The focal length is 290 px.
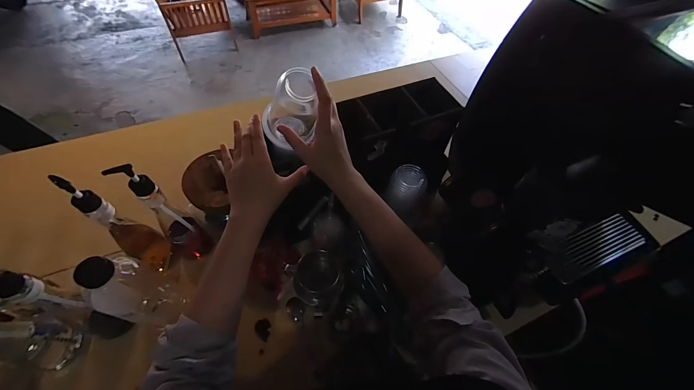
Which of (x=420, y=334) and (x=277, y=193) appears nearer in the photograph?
(x=420, y=334)

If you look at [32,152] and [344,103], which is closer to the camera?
[344,103]

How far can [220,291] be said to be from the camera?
1.284 ft

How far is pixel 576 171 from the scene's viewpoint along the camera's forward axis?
0.359 m

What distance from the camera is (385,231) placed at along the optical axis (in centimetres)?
42.6

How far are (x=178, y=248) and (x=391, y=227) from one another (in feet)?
1.635

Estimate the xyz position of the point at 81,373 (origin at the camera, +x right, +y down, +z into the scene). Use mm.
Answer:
(-477, 321, 524)

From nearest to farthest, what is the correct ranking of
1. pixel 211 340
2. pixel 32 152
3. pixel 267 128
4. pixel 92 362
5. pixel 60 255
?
pixel 211 340 < pixel 267 128 < pixel 92 362 < pixel 60 255 < pixel 32 152

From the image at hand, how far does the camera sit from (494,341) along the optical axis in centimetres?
33.8

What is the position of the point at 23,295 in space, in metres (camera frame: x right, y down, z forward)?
(-0.417, 0.130, 0.377)

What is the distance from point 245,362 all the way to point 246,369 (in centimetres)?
1.2

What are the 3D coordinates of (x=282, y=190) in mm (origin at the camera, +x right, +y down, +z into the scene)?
(-96, -6, 436)

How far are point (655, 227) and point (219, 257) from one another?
859mm

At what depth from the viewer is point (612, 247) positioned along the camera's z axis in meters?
0.627

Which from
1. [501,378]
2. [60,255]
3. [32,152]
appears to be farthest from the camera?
[32,152]

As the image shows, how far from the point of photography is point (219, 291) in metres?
0.391

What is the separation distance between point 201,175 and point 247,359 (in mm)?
349

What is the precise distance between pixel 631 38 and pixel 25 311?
3.278 ft

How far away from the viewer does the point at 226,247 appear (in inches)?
15.74

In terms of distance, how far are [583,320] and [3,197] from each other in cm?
135.0

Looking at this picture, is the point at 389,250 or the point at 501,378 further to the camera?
the point at 389,250

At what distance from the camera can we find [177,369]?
1.192ft

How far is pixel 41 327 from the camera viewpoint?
1.539 feet
